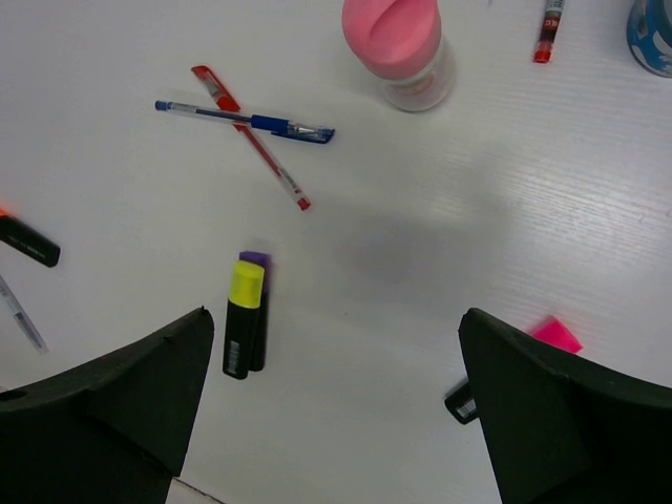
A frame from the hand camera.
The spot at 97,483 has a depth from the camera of 7.7cm.
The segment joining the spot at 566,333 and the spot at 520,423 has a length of 21.1cm.
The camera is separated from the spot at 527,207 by 28.2cm.
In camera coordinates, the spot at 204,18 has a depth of 33.1cm.
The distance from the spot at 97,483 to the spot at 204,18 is 35.3cm.
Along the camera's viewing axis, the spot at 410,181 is 30.4cm out.
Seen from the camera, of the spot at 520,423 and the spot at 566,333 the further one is the spot at 566,333.
